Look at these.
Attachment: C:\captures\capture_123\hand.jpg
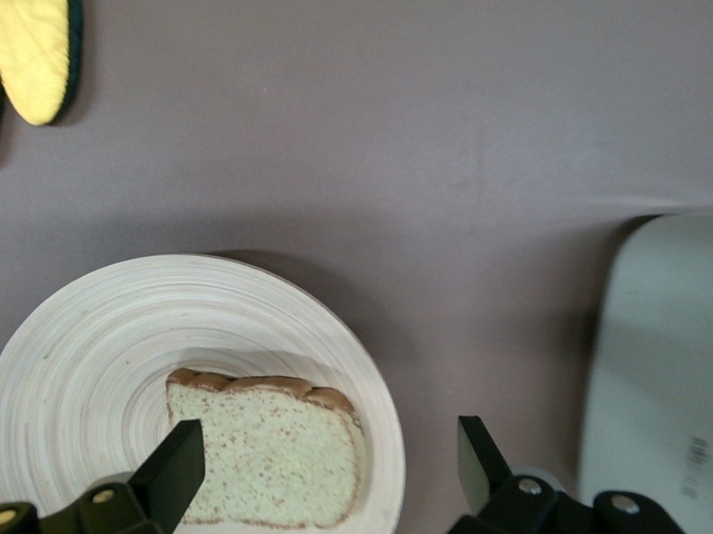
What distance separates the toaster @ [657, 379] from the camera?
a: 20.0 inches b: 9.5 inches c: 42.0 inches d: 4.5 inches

b

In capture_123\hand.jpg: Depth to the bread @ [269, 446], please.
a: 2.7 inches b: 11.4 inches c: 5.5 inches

b

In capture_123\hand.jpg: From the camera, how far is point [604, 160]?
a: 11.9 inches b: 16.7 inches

a

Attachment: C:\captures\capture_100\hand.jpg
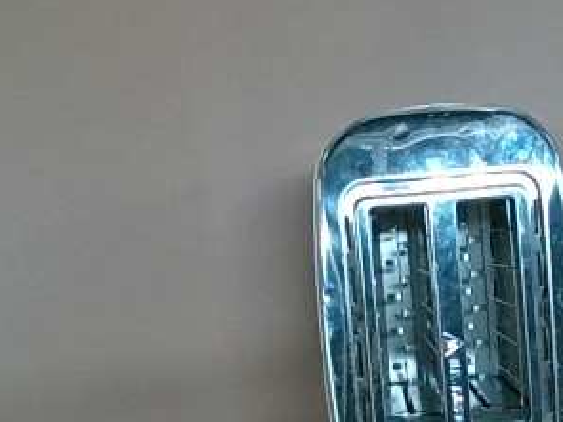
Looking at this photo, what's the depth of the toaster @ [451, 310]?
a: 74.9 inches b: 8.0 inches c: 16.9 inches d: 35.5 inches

c

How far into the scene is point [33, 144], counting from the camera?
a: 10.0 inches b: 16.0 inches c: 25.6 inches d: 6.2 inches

c

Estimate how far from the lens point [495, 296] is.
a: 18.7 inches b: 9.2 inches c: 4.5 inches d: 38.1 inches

a

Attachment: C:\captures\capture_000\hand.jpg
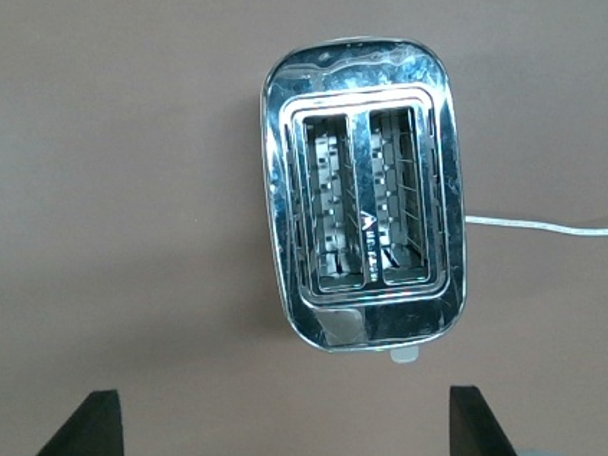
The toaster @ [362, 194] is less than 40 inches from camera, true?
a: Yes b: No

a

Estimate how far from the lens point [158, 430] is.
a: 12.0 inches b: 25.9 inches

b

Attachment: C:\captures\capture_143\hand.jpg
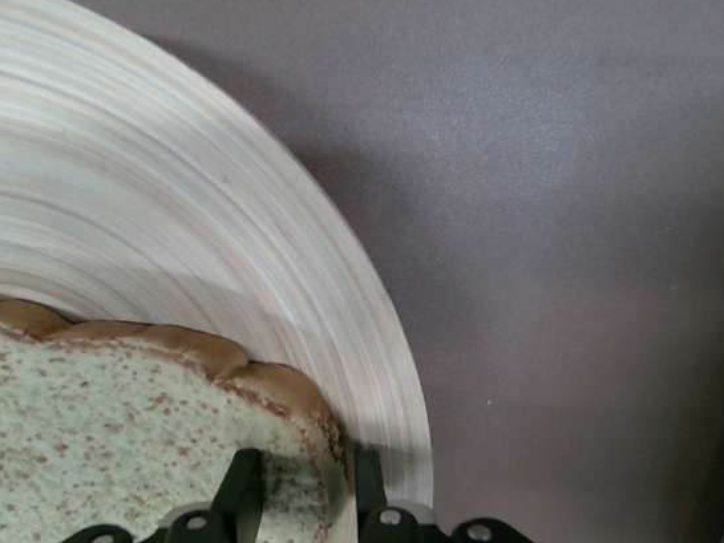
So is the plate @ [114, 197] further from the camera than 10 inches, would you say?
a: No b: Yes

a

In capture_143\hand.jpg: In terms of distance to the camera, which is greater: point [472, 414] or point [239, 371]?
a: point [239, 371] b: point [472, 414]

b

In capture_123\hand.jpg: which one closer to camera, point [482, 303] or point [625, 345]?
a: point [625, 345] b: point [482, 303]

a

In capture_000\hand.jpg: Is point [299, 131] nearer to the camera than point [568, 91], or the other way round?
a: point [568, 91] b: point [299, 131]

b

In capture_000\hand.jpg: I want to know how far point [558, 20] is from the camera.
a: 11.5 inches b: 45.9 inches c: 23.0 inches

c

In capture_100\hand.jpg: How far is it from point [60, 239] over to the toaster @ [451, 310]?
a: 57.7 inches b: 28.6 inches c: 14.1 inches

c

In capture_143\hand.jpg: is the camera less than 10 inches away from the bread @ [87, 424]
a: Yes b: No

a

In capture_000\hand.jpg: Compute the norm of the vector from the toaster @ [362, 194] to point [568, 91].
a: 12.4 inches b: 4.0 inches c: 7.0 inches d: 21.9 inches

a

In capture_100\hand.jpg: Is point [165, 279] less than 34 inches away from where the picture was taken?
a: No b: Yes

b

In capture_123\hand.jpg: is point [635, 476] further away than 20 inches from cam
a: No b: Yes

a

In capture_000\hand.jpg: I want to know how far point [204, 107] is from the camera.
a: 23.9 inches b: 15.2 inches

a

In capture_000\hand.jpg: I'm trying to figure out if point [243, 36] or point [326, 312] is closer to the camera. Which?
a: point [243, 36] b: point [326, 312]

b

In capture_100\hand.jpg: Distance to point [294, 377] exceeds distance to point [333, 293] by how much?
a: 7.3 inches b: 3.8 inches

a

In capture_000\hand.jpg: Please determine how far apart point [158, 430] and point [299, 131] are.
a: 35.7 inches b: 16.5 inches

b

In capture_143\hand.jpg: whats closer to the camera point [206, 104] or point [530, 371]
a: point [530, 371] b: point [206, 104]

b

